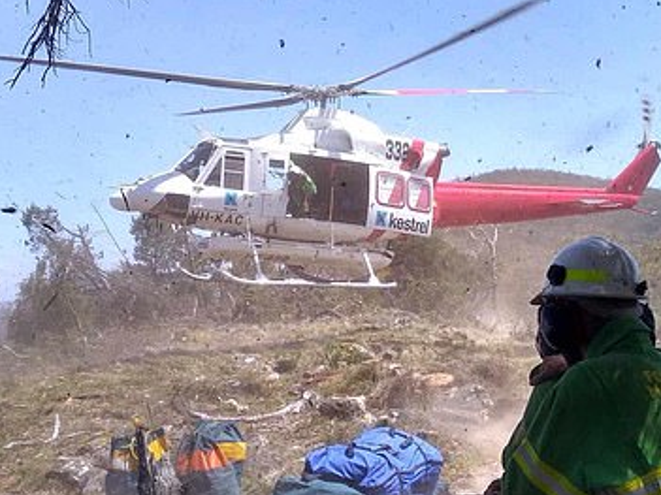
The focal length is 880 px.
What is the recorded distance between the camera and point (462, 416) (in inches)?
328

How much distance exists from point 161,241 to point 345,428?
7965 millimetres

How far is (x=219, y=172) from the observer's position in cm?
1132

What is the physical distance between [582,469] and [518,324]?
12.2 m

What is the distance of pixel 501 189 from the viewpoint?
43.3 feet

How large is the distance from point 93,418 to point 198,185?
4.02m

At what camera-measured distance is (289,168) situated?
11.5 metres

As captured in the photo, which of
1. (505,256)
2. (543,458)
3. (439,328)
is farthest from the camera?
(505,256)

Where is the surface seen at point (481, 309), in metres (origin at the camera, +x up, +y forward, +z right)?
(-1.12, 15.73, 2.71)

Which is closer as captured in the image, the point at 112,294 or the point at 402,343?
the point at 402,343

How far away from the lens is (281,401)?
861cm

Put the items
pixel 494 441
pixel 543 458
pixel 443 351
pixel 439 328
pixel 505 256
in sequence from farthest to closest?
1. pixel 505 256
2. pixel 439 328
3. pixel 443 351
4. pixel 494 441
5. pixel 543 458

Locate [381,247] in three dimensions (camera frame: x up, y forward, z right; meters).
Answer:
(0.00, 12.97, 0.76)

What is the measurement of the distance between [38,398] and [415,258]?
845cm

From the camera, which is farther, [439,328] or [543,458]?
[439,328]

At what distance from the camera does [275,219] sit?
457 inches

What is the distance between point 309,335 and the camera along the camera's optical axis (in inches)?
486

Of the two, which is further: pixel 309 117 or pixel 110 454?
pixel 309 117

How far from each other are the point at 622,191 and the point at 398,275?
4.13m

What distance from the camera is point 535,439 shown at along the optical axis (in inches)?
86.8

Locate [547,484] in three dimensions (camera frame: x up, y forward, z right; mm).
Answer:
(-591, 2166, 540)

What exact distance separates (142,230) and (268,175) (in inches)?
170

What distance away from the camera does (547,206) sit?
13.2m
